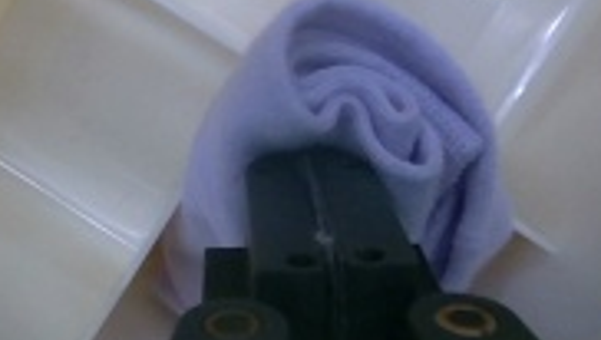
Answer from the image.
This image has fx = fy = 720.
Q1. How far from the camera would you say pixel x=279, y=335 is? Measure in cm. Leave out the unit.
A1. 6.8

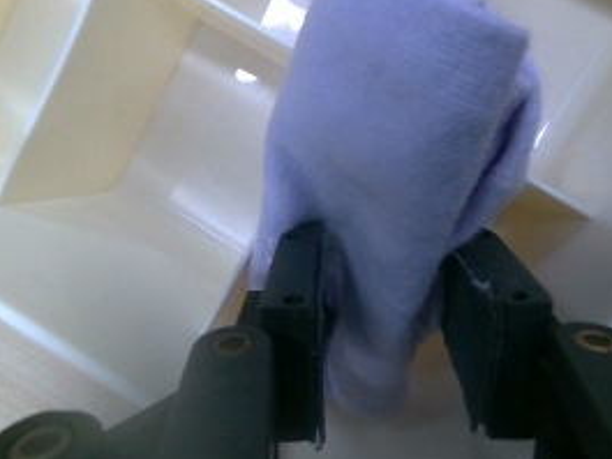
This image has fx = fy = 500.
Q2. How far from the camera would you say pixel x=197, y=12 is? Measure in cm. Leave out the unit.
A2. 14.3

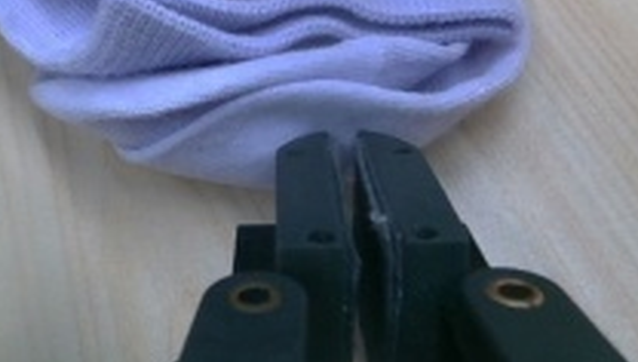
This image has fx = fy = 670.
Q3. How far from the camera would you say pixel x=507, y=296 is? Measure in cm. Leave out the unit.
A3. 6.9

